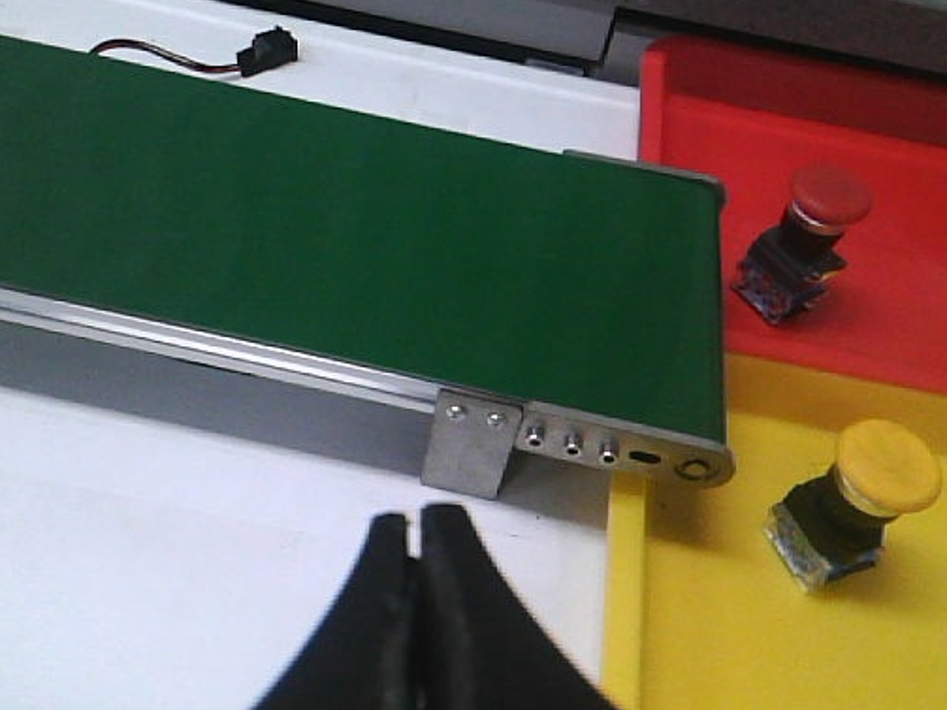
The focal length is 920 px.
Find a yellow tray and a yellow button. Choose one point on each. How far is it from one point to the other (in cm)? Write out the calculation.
Yellow tray: at (870, 688), depth ≈ 35.8 cm
Yellow button: at (891, 477), depth ≈ 33.7 cm
Offset across the image ≈ 8.4 cm
Depth offset = 35.8 - 33.7 = 2.1 cm
Total distance = √(offset across the image² + depth offset²) = √(8.4² + 2.1²) = 8.7 cm
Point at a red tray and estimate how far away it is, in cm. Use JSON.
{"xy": [919, 313], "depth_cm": 48.7}
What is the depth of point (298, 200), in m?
0.404
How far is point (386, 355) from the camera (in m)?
0.356
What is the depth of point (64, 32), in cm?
56.9
